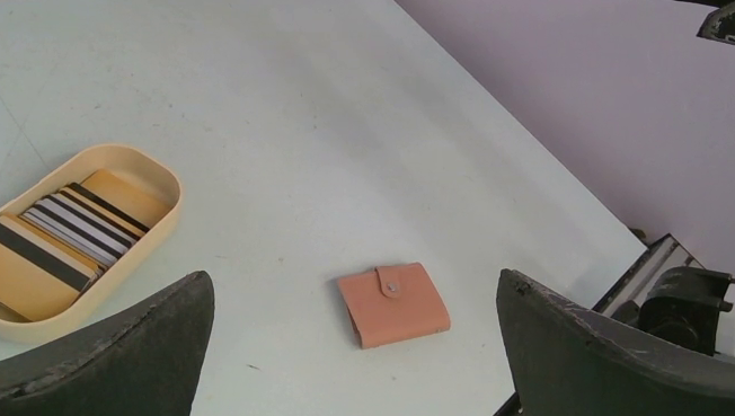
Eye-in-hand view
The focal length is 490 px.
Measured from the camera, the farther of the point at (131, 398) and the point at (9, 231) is the point at (9, 231).
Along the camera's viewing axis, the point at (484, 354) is 51.5 cm out.
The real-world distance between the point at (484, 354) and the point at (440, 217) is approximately 18.1 cm.
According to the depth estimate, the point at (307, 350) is 44.5 cm from the camera.
